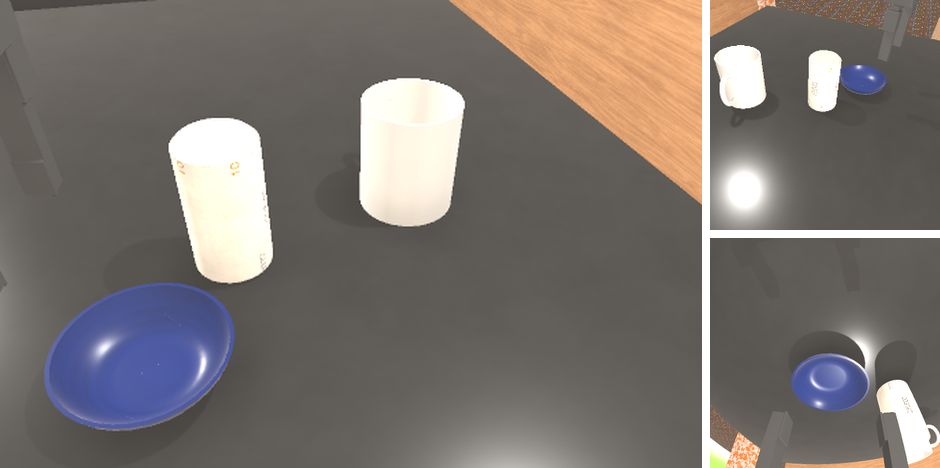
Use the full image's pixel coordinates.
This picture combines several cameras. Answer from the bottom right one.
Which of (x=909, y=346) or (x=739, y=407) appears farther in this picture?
(x=739, y=407)

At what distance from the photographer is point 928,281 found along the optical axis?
149 millimetres

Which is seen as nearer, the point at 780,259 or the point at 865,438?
the point at 780,259

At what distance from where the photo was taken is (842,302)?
0.182m

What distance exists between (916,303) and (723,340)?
0.325 metres

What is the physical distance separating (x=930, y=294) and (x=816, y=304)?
0.164 m

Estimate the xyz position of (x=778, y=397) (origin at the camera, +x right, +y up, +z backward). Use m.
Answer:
(-0.099, -0.092, -0.289)

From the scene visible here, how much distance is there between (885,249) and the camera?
13.8 cm

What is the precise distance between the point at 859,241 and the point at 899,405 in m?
0.235

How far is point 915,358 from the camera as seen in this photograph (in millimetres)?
215

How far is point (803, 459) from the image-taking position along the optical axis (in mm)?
511

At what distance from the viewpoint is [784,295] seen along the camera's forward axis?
182 millimetres

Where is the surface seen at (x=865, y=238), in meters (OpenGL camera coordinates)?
(0.045, 0.141, -0.134)

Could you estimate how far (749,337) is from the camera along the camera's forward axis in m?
0.219

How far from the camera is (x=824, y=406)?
0.836ft

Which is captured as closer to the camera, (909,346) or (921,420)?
(921,420)

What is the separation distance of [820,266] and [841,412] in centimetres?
27.9
